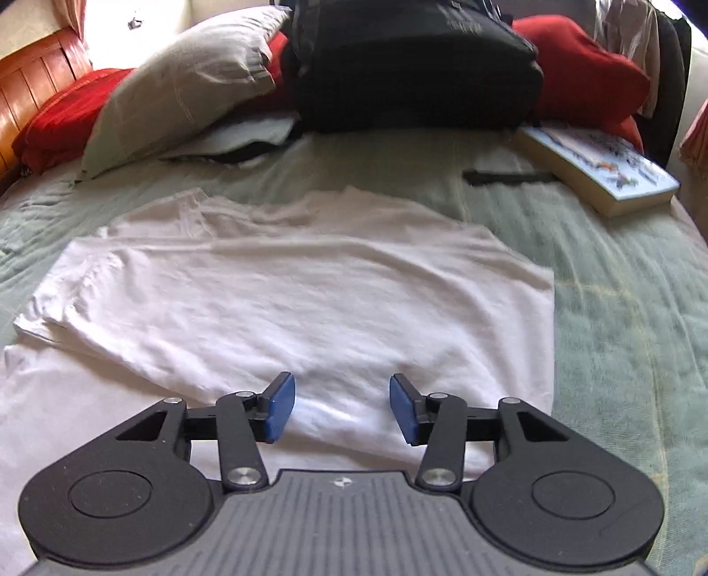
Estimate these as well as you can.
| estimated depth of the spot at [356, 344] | 0.19 metres |
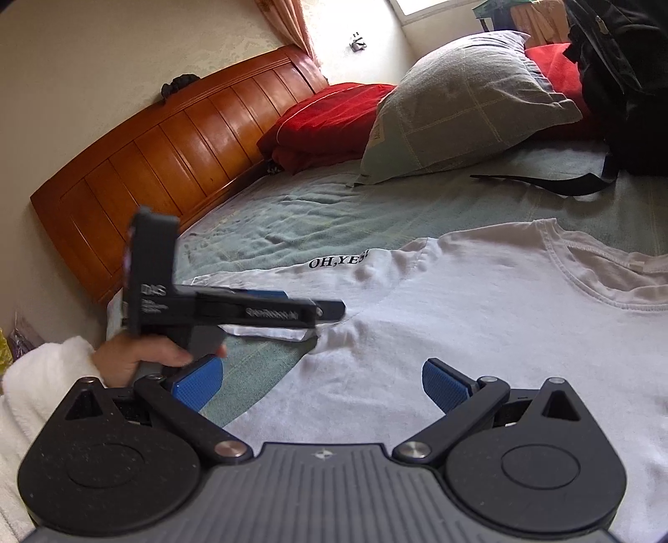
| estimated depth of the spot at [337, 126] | 0.79 metres |
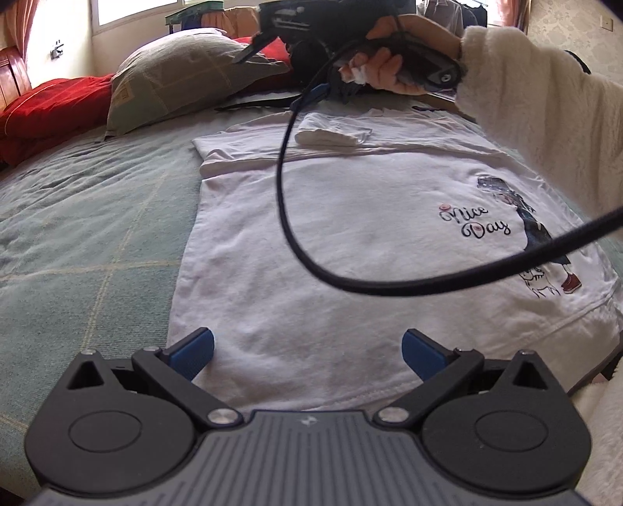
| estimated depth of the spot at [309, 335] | 0.16 metres |
